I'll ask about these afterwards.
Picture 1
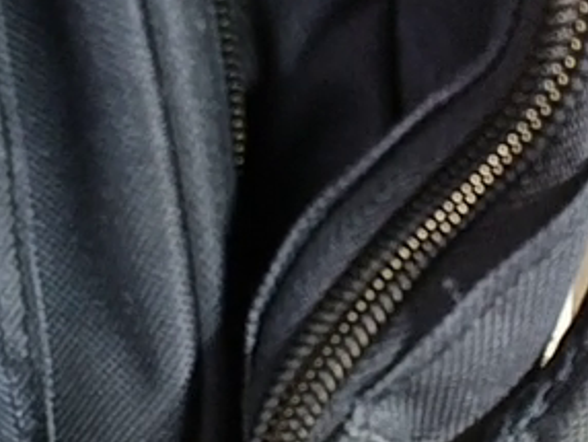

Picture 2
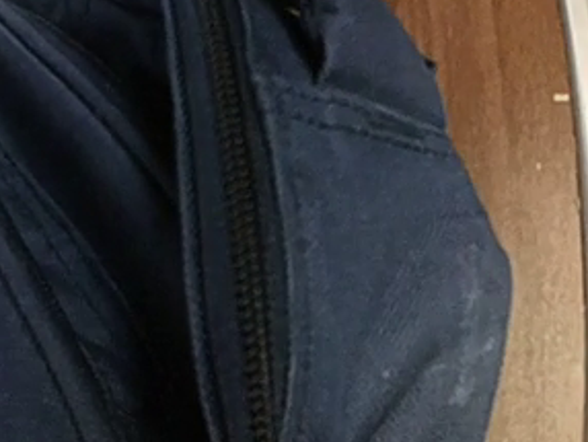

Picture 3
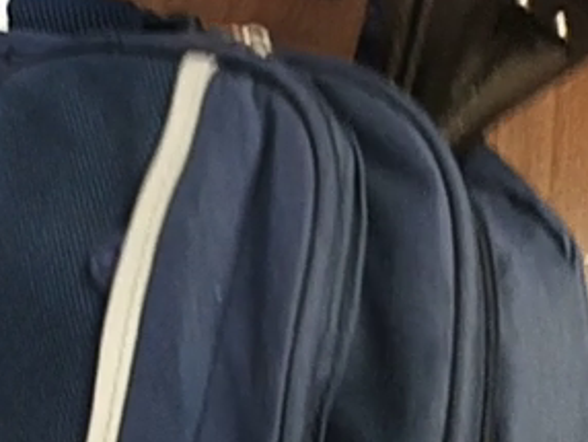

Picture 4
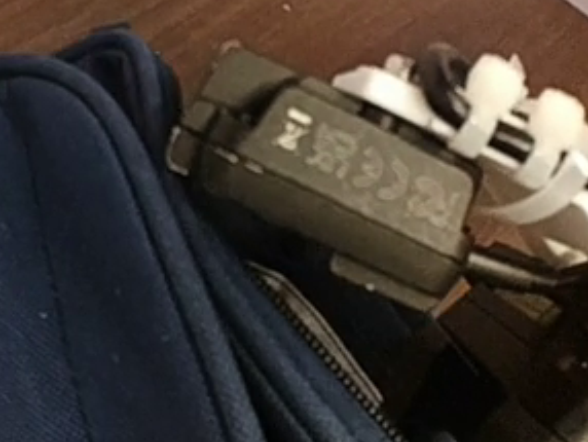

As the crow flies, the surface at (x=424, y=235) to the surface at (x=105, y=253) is 51 mm.
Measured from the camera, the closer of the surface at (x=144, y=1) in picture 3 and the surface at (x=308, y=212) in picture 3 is the surface at (x=308, y=212) in picture 3.
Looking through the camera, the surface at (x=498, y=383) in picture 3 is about 153 mm away.
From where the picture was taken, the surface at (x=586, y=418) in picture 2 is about 216 mm away.
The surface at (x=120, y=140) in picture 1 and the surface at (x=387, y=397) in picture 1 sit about 44 mm from each other.
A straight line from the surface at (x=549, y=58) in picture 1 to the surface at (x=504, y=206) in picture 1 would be 17 mm long.
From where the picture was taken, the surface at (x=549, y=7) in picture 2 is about 276 mm away.
